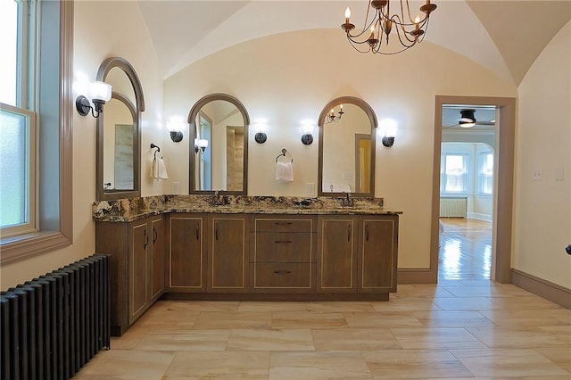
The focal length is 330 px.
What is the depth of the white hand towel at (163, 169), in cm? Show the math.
Edges: (159, 157), (163, 179)
Physical size ≈ 23.7 cm
Size in pixels = √((163 − 159)² + (179 − 157)²) = 22 px
Depth = focal length × physical size / size in pixels = 330 × 23.7 / 22 = 355.5 cm
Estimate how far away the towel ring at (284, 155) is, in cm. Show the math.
Edges: (275, 159), (293, 159)
Physical size ≈ 21.3 cm
Size in pixels = 293 − 275 = 18 px
Depth = focal length × physical size / size in pixels = 330 × 21.3 / 18 = 390.5 cm
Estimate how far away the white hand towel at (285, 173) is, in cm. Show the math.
Edges: (284, 162), (284, 181)
Physical size ≈ 21.8 cm
Size in pixels = 181 − 162 = 19 px
Depth = focal length × physical size / size in pixels = 330 × 21.8 / 19 = 378.6 cm
